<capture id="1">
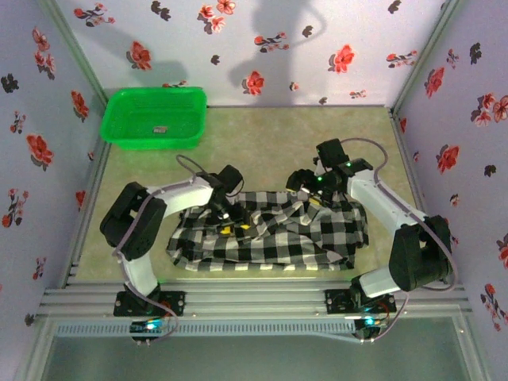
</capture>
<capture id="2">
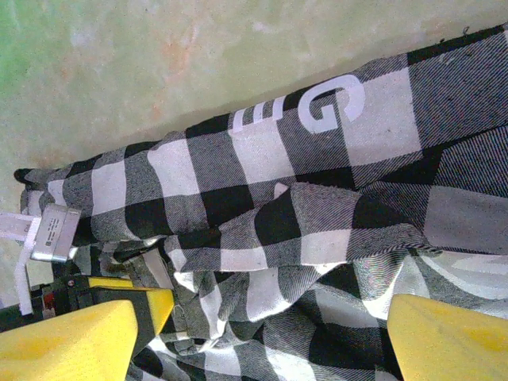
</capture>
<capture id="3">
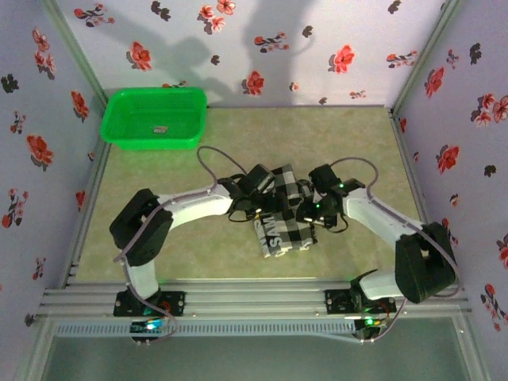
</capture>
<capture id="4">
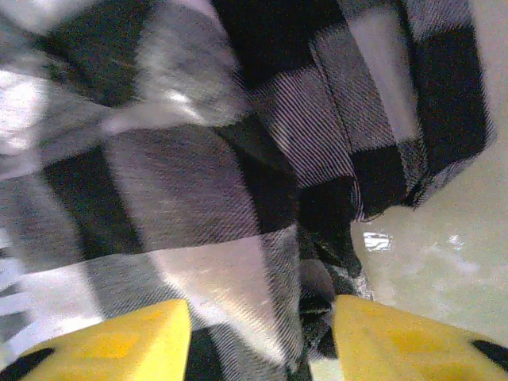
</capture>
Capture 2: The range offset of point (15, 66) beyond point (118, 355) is 246 mm.
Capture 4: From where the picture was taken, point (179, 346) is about 82 mm away.
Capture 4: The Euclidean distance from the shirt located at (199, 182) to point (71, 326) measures 85 mm.
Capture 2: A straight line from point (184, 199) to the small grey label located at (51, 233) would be 100 mm long.
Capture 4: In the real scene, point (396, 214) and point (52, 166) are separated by 127 mm, point to point.
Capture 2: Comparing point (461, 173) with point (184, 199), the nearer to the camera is point (461, 173).
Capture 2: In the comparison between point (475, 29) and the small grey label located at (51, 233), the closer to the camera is point (475, 29).
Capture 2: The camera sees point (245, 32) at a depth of 190 mm.
